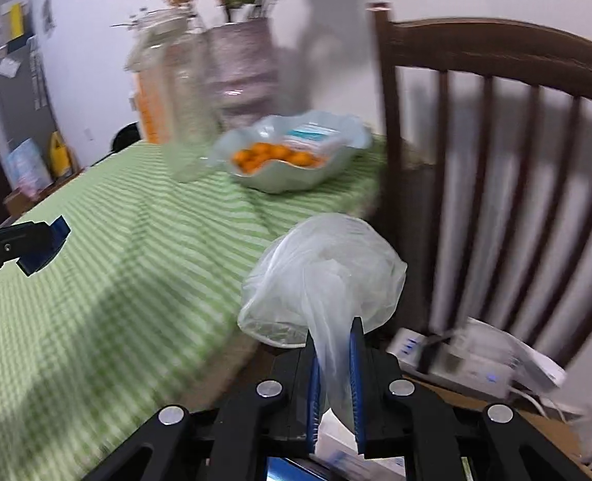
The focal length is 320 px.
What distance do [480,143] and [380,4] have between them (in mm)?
210

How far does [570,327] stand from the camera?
0.341m

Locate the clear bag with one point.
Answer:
[323,276]

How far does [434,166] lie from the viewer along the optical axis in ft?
1.216

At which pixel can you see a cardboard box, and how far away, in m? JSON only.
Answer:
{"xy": [556, 434], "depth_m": 0.201}

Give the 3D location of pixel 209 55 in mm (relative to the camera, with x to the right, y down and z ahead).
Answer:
(-149, -297, 440)

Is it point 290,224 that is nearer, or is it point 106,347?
point 106,347

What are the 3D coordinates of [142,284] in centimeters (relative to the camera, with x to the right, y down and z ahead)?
(-16.3, 4.5, 30.7)

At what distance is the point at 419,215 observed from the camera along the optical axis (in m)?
0.434

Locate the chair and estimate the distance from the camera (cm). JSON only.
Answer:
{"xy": [525, 151], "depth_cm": 28.7}

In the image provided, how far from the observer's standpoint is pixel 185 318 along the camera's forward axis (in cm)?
26.1

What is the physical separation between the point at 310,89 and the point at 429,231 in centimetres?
35.9

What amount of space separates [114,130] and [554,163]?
65.32 inches

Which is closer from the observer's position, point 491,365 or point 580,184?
point 580,184

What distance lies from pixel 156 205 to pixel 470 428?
481 millimetres

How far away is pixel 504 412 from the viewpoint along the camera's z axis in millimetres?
55

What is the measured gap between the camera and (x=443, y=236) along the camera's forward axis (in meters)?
0.416

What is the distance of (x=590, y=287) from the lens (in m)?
0.300

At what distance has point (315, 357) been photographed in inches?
3.81

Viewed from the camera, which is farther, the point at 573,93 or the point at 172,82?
the point at 172,82
